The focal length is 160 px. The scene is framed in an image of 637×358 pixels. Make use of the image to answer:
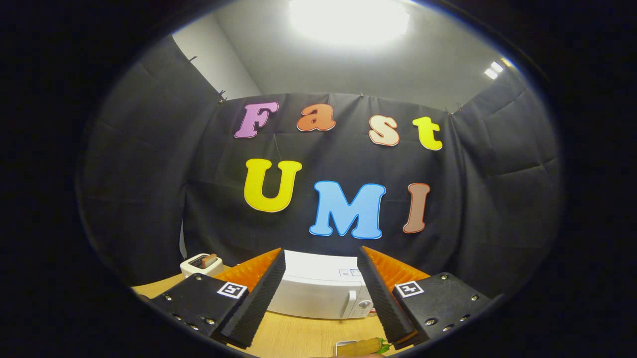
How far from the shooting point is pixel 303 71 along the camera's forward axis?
1.74m

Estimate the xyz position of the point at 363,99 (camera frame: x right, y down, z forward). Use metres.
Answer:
(0.271, -0.672, 0.936)

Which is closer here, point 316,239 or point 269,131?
point 316,239

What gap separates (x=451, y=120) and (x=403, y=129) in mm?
492

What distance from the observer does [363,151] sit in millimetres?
815

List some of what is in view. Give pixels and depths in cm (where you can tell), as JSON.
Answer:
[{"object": "wooden table", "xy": [298, 338]}, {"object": "white microwave", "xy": [318, 293], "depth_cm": 40.1}, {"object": "white toaster", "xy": [200, 264], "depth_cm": 45.1}]

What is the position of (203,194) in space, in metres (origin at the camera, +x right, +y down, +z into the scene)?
(-0.724, 0.059, 0.798)

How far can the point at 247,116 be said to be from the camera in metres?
0.93

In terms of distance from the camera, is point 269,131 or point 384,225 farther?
point 269,131

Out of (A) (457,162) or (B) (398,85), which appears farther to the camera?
(B) (398,85)

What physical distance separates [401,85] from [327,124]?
177.8cm

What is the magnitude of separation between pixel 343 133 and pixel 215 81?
1641 mm

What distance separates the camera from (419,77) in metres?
1.41

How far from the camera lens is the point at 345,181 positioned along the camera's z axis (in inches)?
30.68

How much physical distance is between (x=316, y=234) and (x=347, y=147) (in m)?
0.53

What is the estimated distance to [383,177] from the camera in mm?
768

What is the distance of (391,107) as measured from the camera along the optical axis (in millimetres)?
904

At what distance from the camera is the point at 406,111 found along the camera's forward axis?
0.89 meters
